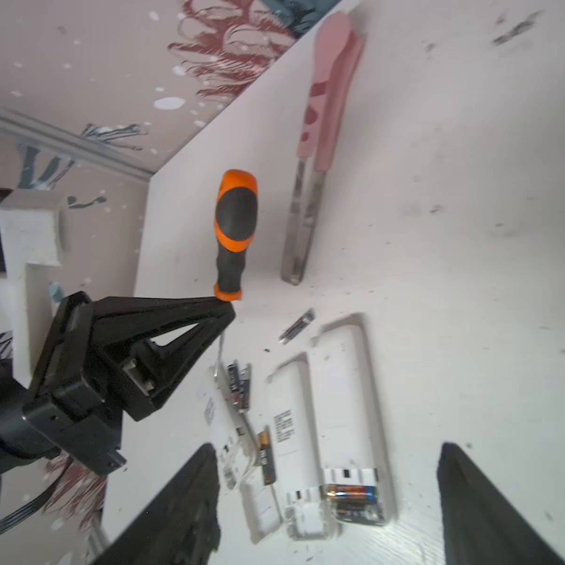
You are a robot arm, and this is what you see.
The separation between the fingertips and the battery at (338, 491) measures 16.6 centimetres.
To center the orange-handled screwdriver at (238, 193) on the tool axis, the gripper moves 5.1 centimetres to the left and 4.5 centimetres up.
From the viewpoint of this photo, the orange-handled screwdriver is 18.6 centimetres away.
